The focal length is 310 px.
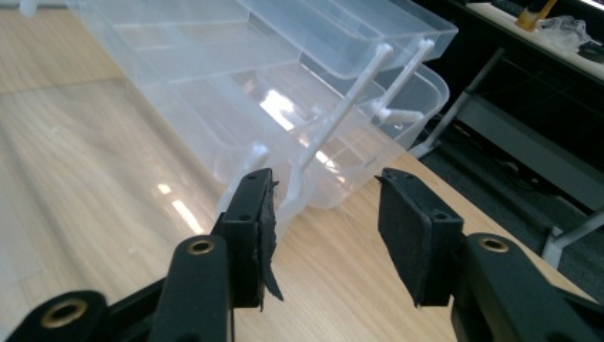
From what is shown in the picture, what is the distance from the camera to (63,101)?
0.34m

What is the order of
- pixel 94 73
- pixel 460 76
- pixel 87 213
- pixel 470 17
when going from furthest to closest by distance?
pixel 460 76, pixel 470 17, pixel 94 73, pixel 87 213

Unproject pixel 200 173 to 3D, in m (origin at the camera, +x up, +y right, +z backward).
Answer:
(-0.002, -0.106, -0.325)

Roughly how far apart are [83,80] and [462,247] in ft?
1.44

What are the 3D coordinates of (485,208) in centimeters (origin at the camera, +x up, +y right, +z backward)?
(-18.5, 89.6, -150.4)

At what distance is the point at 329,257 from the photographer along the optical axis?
302 millimetres

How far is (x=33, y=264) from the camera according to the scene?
22.3 centimetres

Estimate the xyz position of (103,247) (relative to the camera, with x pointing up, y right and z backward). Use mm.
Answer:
(-61, -158, -246)

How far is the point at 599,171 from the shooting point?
4.181 ft

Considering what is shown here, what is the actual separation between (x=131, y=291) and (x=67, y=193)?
0.363ft

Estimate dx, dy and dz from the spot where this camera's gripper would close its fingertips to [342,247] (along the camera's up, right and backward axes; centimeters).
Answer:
(-7.1, 3.3, -20.2)

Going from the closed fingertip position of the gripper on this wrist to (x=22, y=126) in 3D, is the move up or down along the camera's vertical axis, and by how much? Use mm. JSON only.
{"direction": "up", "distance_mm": 50}

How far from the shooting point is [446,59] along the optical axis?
70.30 inches

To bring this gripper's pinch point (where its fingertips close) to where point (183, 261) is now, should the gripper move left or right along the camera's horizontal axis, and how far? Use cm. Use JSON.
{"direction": "left", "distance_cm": 3.3}

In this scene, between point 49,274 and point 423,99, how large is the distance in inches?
14.86

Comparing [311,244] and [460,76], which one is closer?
[311,244]

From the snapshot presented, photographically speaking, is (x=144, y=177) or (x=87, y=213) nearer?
(x=87, y=213)

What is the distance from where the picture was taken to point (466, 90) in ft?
4.77

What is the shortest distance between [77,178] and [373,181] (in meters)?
0.32

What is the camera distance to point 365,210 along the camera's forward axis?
0.36m

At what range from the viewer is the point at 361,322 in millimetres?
266

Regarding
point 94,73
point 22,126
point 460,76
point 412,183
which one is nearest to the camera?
point 412,183

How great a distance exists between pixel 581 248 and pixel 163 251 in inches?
77.77

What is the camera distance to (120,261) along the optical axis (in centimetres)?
24.1

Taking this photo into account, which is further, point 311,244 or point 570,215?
point 570,215

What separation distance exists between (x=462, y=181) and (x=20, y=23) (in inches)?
67.86

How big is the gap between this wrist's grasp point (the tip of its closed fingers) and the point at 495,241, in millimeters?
57
